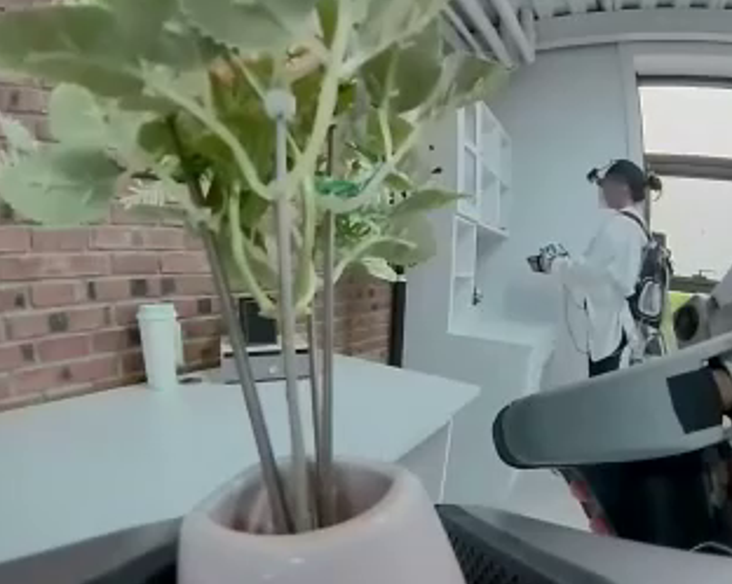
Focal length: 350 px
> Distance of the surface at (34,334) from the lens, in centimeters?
Roughly 56.0 cm from the viewpoint.
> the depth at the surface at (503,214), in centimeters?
Looks like 230.8 cm.
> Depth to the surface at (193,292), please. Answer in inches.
Close to 35.0 in.
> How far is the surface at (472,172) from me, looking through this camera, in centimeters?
I'd say 169.3 cm.
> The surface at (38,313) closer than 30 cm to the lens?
Nope
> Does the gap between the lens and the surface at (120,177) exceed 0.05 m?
Yep
